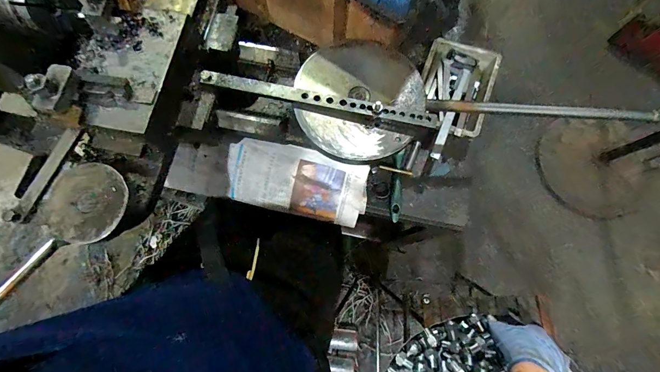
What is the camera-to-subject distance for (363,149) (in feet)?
1.40

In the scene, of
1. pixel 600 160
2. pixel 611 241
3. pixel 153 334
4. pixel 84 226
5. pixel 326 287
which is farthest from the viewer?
pixel 611 241

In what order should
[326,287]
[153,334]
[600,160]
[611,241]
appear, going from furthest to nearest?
[611,241] → [600,160] → [326,287] → [153,334]

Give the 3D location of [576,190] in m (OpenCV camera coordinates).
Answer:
(0.988, 0.018, 1.247)

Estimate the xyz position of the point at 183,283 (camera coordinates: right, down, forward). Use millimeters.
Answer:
(-223, 148, 473)

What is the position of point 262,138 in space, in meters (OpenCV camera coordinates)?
(-0.101, -0.072, 0.468)

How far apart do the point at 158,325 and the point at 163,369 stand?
56mm

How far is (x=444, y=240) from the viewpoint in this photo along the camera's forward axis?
1.26 meters

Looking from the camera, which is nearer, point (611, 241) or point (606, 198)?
point (606, 198)

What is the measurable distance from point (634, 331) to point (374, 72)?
1607mm

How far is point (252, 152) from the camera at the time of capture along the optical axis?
1.765ft

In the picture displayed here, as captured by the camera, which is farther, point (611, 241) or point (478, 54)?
point (611, 241)

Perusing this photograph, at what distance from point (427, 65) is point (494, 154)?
1026 millimetres

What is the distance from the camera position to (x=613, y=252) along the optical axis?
1350mm

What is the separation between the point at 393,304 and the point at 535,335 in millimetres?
756

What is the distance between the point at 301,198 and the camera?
534mm

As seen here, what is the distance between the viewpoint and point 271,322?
504 millimetres

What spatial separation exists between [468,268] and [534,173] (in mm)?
519

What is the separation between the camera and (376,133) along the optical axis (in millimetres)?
434

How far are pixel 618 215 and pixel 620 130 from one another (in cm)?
40.4

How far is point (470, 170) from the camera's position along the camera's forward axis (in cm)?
137.6

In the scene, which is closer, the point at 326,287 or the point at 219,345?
the point at 219,345

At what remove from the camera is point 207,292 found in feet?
1.59
